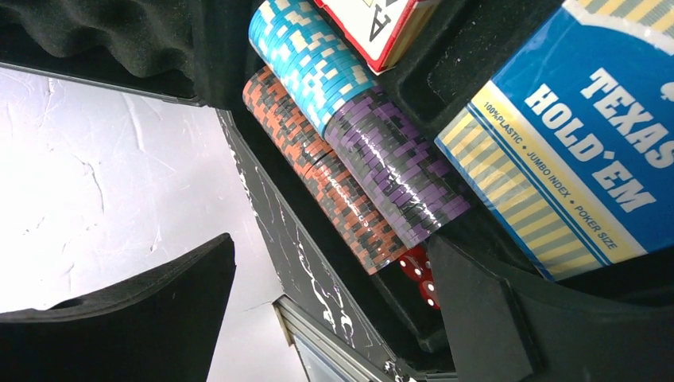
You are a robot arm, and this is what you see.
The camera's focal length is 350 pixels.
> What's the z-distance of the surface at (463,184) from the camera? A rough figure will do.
about 0.14 m
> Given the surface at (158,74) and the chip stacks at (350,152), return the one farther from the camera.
the surface at (158,74)
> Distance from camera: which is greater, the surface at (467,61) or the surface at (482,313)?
the surface at (467,61)
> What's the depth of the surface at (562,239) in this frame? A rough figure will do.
about 0.11 m
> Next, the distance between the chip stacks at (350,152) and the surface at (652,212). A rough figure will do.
about 0.10 m
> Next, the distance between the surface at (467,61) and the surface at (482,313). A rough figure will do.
about 0.09 m
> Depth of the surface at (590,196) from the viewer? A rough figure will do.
about 0.10 m
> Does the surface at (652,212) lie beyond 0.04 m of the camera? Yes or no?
yes
